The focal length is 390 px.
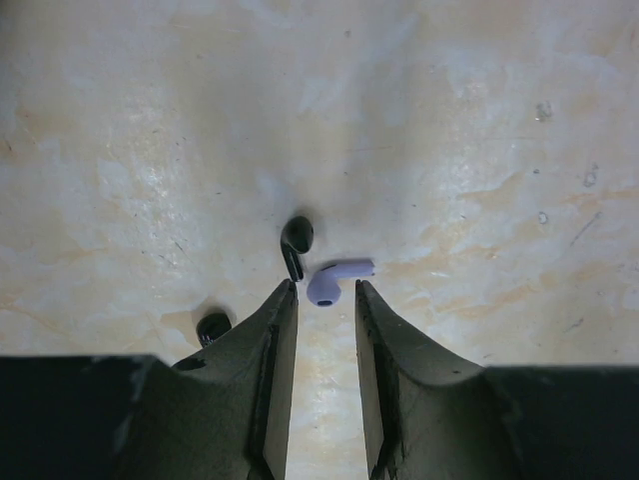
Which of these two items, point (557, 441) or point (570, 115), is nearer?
point (557, 441)

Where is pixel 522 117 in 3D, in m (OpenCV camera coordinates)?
(0.079, -0.049, 0.153)

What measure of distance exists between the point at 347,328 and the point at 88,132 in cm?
14.3

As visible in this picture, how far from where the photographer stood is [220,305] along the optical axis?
189 mm

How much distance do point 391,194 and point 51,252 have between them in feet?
0.50

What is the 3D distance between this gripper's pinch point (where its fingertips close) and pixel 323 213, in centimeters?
3.7

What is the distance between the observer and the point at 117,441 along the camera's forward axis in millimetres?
30

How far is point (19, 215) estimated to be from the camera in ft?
0.54

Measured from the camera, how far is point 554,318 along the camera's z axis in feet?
0.65

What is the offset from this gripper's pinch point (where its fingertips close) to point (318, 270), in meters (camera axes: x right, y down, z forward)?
(-0.004, -0.005, 0.033)

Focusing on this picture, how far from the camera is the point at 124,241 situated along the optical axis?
17.2 cm

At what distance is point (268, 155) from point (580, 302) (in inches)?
6.67

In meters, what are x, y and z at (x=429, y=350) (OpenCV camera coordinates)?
(0.022, 0.023, 0.083)

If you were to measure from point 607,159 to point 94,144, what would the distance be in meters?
0.21

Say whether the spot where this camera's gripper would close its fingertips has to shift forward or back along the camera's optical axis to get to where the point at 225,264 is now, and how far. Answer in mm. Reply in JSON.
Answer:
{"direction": "forward", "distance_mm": 30}

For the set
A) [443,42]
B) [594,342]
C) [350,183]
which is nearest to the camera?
[443,42]

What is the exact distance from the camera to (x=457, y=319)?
19.7 centimetres

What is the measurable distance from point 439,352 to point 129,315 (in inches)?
6.38

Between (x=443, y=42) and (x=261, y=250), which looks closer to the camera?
(x=443, y=42)

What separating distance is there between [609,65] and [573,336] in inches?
5.23

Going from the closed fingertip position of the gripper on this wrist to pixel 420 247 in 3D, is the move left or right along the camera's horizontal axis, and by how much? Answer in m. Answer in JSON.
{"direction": "right", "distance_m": 0.043}

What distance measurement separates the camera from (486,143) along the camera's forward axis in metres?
0.16

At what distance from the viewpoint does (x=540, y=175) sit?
0.539 ft

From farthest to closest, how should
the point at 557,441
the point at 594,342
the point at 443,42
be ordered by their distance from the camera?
1. the point at 594,342
2. the point at 443,42
3. the point at 557,441

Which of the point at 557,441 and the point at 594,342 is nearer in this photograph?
the point at 557,441

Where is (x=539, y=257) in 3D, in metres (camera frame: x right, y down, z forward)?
(0.101, 0.008, 0.182)

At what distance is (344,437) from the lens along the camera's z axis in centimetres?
23.4
